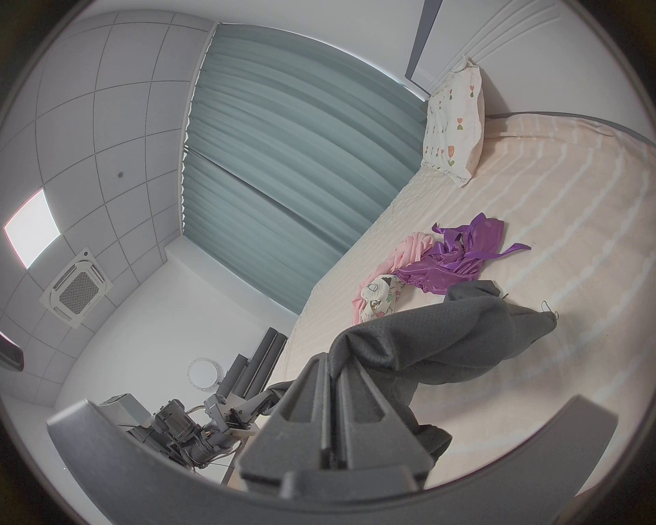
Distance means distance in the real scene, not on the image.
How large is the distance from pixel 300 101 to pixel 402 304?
5.671ft

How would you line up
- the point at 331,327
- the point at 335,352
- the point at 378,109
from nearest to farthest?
1. the point at 335,352
2. the point at 331,327
3. the point at 378,109

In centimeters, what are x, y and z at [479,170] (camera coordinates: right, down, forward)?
(51.5, -31.3, 43.9)

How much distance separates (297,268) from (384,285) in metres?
2.044

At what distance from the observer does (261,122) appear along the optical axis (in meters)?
1.378

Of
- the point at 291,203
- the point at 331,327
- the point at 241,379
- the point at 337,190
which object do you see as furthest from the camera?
the point at 241,379

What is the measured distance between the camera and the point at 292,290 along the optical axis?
109.08 inches

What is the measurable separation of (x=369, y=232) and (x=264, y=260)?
69.36 inches

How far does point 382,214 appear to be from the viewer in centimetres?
129.0

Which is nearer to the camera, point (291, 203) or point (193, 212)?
point (291, 203)

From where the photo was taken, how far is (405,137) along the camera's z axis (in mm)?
1193

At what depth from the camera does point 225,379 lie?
2.008 metres

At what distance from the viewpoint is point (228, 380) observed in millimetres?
2011

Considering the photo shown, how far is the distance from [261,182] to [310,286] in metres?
1.549

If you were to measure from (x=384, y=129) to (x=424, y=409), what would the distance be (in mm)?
1683

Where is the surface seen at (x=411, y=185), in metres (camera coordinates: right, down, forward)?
(0.543, -0.499, 1.019)

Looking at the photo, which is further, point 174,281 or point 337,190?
point 174,281

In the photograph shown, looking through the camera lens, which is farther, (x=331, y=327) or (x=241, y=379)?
(x=241, y=379)

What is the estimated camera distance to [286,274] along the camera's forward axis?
8.472 feet

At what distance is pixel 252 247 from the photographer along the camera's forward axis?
2455 mm

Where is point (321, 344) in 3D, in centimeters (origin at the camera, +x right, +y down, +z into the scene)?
(-2.9, 40.4, 83.8)

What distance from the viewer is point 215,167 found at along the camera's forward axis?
5.893 ft

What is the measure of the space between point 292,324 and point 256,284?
3.099 ft
